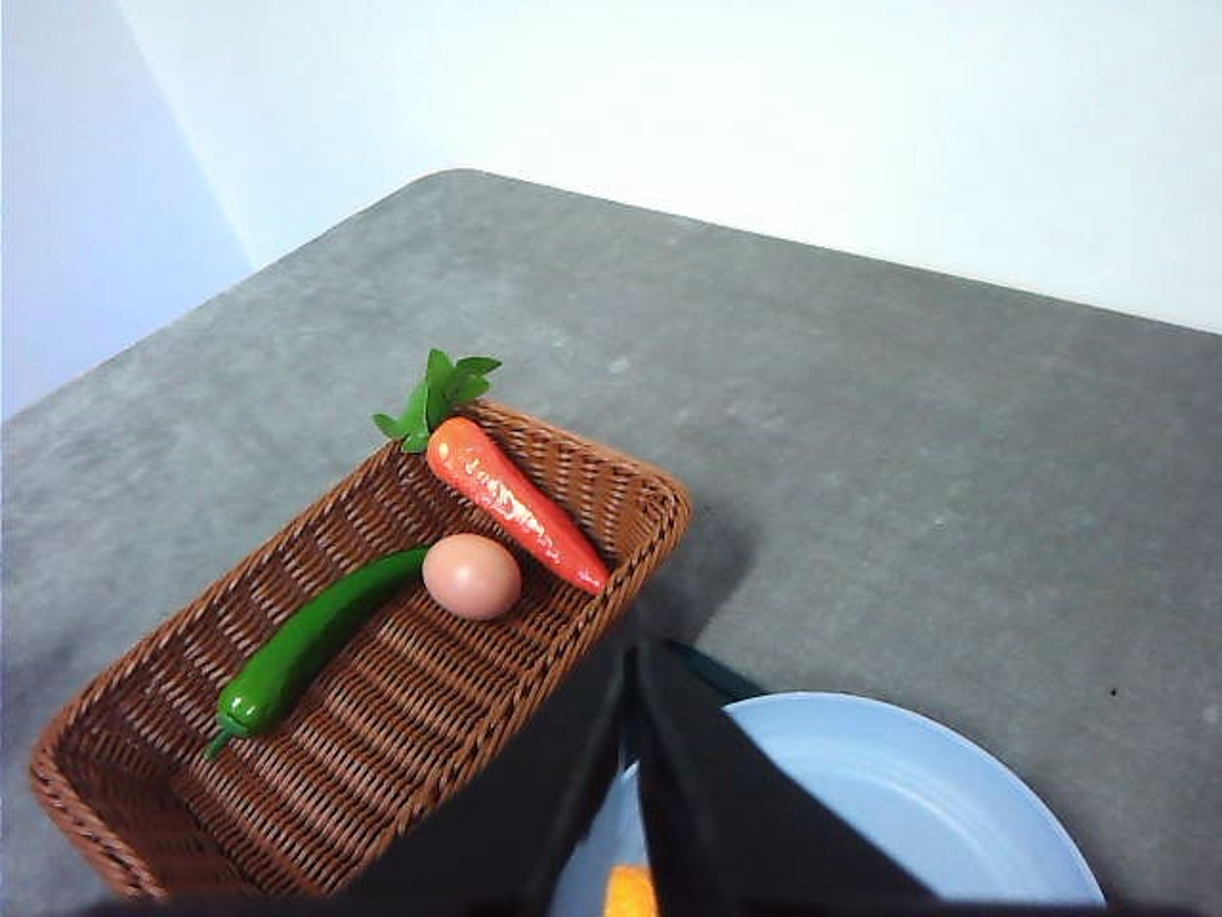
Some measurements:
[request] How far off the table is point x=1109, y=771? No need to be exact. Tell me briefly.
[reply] It's 0 mm up.
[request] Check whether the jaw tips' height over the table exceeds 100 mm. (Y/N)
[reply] Y
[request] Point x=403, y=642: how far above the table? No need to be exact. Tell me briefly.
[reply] Its height is 15 mm.
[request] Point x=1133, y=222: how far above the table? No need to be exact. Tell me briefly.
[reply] It's 64 mm up.
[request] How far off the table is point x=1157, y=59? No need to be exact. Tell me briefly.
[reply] It's 164 mm up.
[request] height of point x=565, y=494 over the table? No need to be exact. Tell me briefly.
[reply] It's 36 mm up.
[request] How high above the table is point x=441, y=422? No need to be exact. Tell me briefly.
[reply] Its height is 76 mm.
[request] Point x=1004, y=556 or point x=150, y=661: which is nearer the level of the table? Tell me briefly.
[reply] It's point x=1004, y=556.
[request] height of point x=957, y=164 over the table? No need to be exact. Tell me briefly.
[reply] Its height is 84 mm.
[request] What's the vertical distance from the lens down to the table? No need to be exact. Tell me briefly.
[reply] The camera is at 372 mm.
